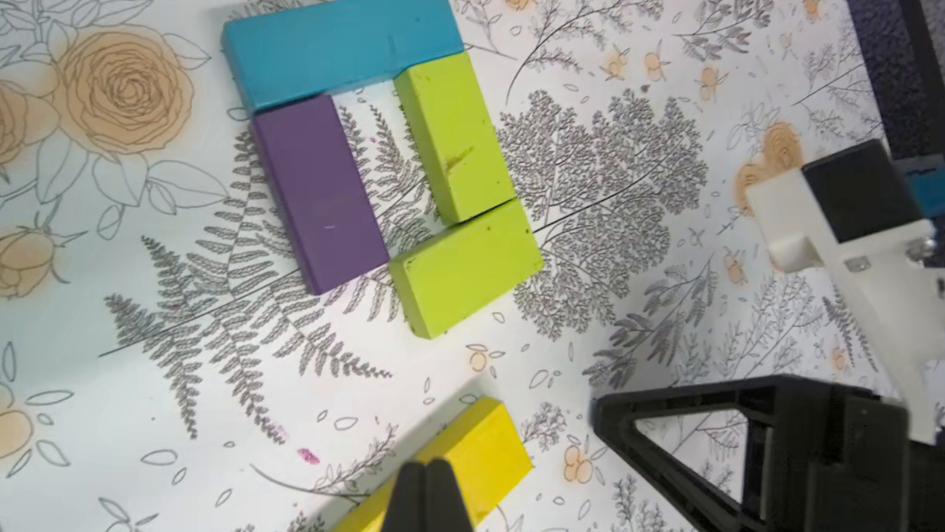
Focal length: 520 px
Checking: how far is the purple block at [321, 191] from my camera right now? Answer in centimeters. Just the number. 17.9
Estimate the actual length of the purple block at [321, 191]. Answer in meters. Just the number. 0.060
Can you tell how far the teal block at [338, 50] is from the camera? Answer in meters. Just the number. 0.189
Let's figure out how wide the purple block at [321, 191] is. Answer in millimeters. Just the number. 30
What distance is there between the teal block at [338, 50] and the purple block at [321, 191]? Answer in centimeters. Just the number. 4.9
